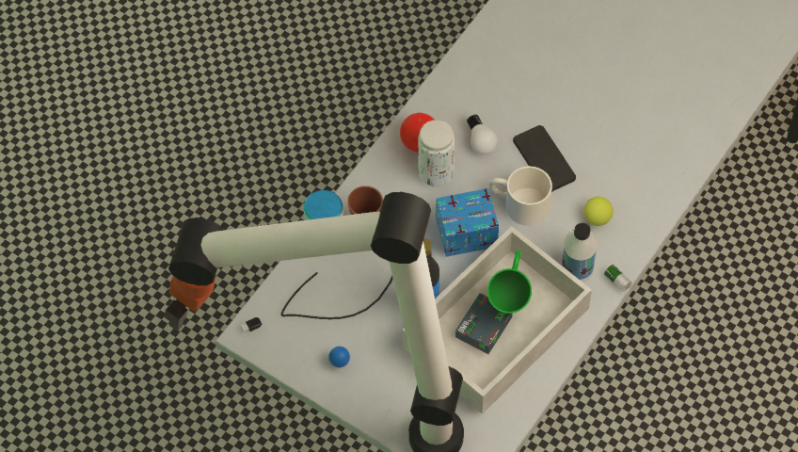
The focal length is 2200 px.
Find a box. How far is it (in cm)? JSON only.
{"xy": [482, 325], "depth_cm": 409.8}
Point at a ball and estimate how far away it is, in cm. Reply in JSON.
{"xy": [598, 211], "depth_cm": 419.8}
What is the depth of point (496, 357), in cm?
410.1
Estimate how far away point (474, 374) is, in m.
4.08
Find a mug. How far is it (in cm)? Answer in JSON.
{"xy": [509, 288], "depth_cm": 410.8}
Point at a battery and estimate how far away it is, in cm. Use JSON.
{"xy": [617, 278], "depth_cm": 415.7}
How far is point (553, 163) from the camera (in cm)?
430.4
